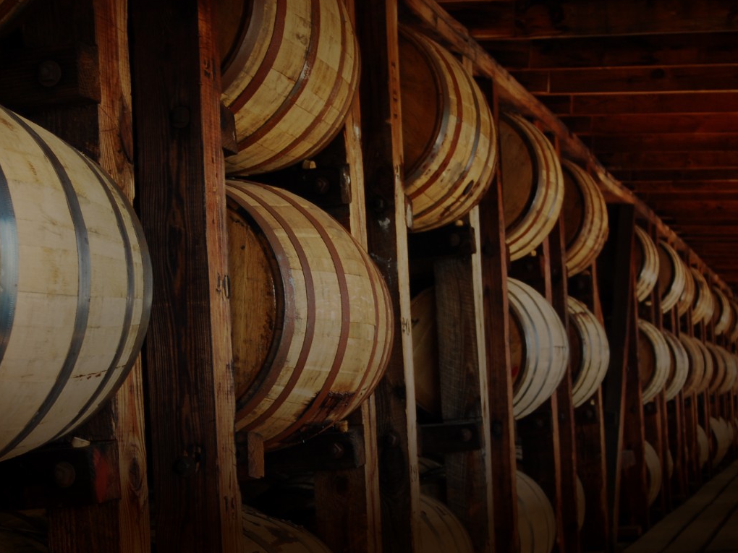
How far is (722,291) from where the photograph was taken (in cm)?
2008

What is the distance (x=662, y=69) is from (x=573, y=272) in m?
1.57

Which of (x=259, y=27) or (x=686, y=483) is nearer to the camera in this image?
(x=259, y=27)

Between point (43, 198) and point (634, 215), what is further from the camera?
point (634, 215)

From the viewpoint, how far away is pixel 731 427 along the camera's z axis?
18771 millimetres

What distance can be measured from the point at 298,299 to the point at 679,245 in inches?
506

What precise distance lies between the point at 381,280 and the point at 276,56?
75cm

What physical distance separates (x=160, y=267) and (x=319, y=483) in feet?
4.66

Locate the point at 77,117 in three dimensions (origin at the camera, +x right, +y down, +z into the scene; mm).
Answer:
(-629, -343, 2258)

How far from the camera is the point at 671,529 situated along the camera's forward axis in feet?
28.6

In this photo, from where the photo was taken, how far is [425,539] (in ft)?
14.7

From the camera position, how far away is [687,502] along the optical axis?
10879 mm

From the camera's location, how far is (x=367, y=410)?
12.0ft

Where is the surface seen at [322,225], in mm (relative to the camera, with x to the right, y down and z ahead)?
(-134, -145, 3031)

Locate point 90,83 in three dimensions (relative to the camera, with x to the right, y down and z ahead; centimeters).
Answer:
(-59, -41, 224)

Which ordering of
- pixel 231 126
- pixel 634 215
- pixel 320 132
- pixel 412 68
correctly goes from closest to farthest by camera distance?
pixel 231 126 → pixel 320 132 → pixel 412 68 → pixel 634 215

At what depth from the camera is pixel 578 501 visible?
7.17m

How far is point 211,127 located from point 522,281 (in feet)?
14.7

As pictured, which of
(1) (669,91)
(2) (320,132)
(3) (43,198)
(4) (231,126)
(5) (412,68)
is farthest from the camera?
(1) (669,91)

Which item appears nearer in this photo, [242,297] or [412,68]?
[242,297]

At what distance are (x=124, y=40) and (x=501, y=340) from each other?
11.2 feet

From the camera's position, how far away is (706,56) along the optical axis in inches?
270

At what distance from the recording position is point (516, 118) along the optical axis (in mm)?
6376
